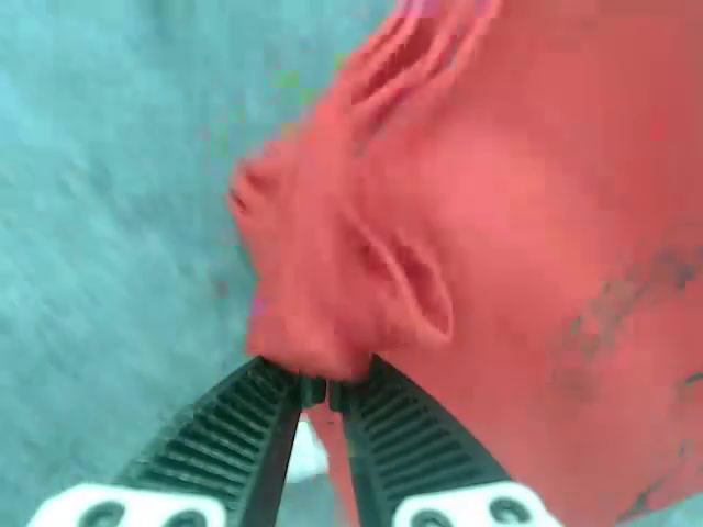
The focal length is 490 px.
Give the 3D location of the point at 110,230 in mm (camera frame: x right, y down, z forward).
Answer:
(-75, -10, 149)

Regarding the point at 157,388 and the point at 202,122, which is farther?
the point at 157,388

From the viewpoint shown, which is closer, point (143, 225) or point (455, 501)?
point (455, 501)

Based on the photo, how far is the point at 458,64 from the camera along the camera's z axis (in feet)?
0.399

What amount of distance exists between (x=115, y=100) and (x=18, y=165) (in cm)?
3.6

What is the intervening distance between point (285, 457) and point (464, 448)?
0.038 metres

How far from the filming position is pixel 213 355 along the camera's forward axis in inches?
6.57

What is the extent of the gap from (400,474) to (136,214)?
4.28 inches

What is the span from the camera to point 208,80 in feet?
0.435

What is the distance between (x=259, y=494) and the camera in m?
0.085

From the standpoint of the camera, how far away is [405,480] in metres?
0.085

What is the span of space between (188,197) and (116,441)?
0.324ft

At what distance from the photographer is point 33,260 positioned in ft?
0.501

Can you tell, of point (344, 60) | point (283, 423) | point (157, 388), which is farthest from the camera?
point (157, 388)

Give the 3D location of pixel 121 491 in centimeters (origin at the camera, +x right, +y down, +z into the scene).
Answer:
(-3.6, 3.4, 7.4)

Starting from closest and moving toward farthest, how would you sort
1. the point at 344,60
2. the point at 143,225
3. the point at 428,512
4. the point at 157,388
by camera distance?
the point at 428,512 < the point at 344,60 < the point at 143,225 < the point at 157,388

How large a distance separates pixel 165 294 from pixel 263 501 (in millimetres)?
90

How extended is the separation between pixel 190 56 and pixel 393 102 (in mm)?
55

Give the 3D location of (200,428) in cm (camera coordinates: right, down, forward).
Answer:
(-3.0, 3.1, 9.3)

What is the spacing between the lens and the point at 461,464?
8.7 centimetres

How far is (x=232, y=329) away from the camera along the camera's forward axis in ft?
0.535

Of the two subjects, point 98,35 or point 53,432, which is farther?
point 53,432

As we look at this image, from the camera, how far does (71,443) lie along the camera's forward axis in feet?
0.591
